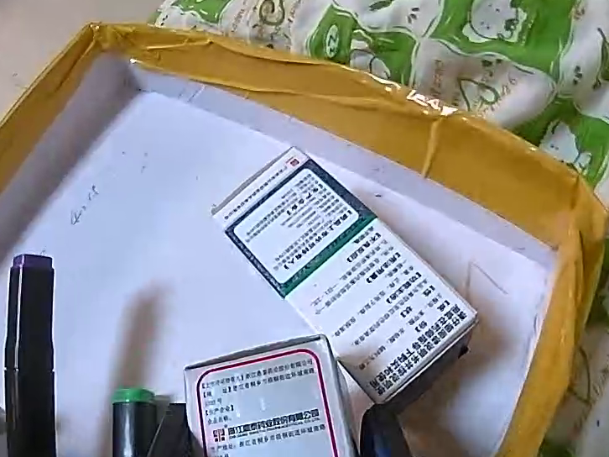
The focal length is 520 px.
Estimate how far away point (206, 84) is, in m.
0.19
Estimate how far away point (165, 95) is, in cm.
22.0
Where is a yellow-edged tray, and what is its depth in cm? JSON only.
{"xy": [539, 177], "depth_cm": 12.4}
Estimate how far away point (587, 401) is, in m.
0.13
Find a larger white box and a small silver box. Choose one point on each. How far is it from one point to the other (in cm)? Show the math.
Larger white box: pixel (346, 270), depth ≈ 13.2 cm
Small silver box: pixel (275, 450), depth ≈ 10.3 cm
Offset across the image ≈ 4.3 cm
Depth offset = 13.2 - 10.3 = 2.9 cm
Distance = √(offset across the image² + depth offset²) = √(4.3² + 2.9²) = 5.2 cm
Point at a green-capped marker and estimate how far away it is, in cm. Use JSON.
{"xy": [137, 438], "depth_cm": 15.3}
